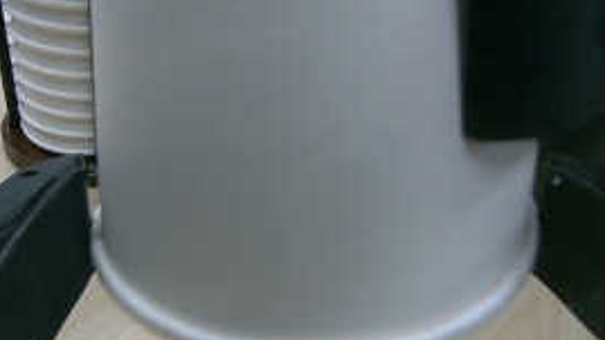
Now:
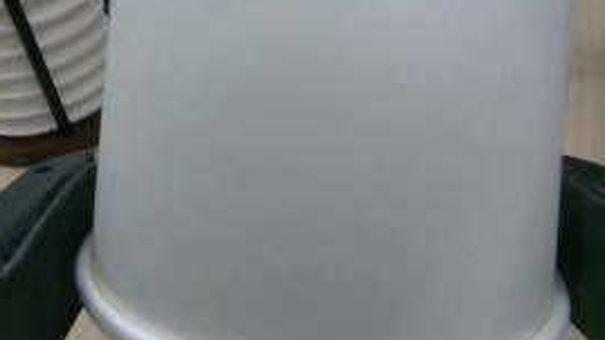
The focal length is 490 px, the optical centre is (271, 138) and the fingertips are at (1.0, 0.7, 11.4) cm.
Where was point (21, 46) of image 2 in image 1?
[89, 71]
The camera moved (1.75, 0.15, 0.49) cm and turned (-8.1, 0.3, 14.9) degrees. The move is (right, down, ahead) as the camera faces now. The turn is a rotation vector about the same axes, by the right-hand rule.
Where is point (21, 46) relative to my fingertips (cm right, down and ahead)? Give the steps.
Same point in image 1: (89, 71)
Lens distortion: small
Corrected for the turn = (89, 71) rotated by (8.1, -0.3, -14.9) degrees = (61, 51)
Disparity in x = 61 - 21 = 40 px
Pixels from centre = 61 - 271 = -210 px
Depth = (focal length * move right - pixels from centre * move ahead) / disparity = (490 * 1.75 - (-210) * 0.49) / 40 = (857.5 - (-102.9)) / 40 = 960.4 / 40 = 24.0 cm
Right of the camera ≈ -12.4 cm
Down from the camera ≈ -4.5 cm
From the fingertips = (right, down, depth) - fingertips = (-12.4, -4.5, 24.0) - (1.0, 0.7, 11.4) = (-13.4, -5.2, 12.6) cm
Would the fingertips close on that exact spot? no
